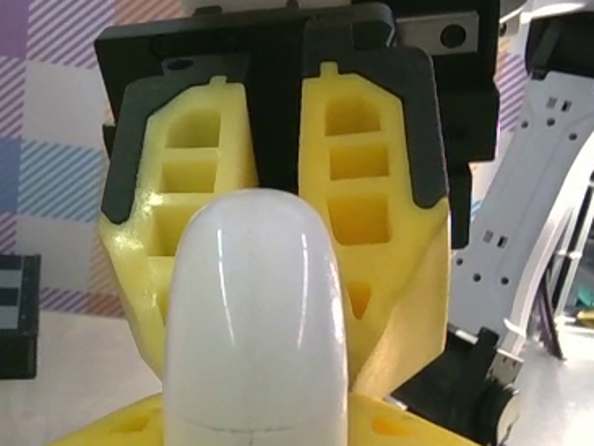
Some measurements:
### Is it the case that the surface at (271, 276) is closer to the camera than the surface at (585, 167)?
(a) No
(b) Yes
b

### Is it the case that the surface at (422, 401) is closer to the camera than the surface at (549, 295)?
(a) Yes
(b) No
a

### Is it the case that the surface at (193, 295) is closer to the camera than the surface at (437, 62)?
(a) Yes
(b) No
a

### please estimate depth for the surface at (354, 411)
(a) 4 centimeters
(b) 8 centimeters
b

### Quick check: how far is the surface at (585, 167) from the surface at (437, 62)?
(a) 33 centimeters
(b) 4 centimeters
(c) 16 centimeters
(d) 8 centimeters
a

